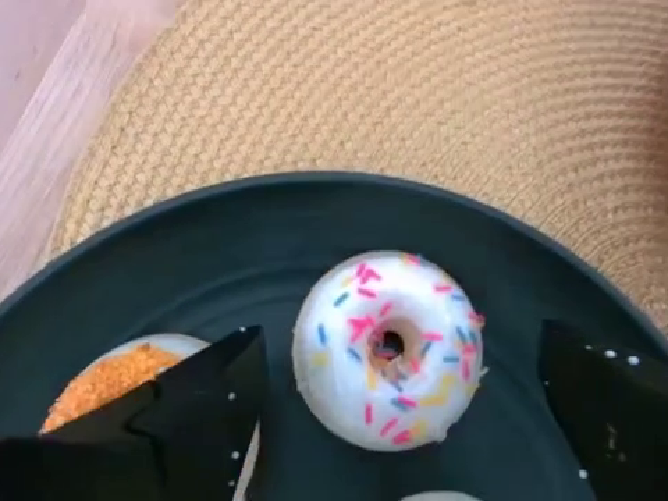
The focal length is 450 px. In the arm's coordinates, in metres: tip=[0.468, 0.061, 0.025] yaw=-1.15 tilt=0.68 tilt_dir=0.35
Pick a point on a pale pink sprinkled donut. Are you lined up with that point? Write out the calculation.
Pale pink sprinkled donut: pixel (387, 347)
Where the gripper would land if lowered vertically: (396, 336)
Offset right in the picture ≈ -0.002 m
Offset up in the picture ≈ -0.002 m
Picture right, in the arm's axes = (cos(yaw), sin(yaw)) = (cos(-1.15), sin(-1.15)) = (0.408, -0.913)
Picture up, in the arm's axes = (-sin(yaw), cos(yaw)) = (0.913, 0.408)
Move = offset right · picture right + offset up · picture up = -0.002 · (0.408, -0.913) + (-0.002) · (0.913, 0.408) = (-0.003, 0.001) m
Target = tip + move = (0.468, 0.061) + (-0.003, 0.001) = (0.465, 0.062) m
Distance to move = √((-0.003)² + 0.001²) = 0.003 m
Lined up (within 0.02 m)? 0.003 < 0.02, so yes
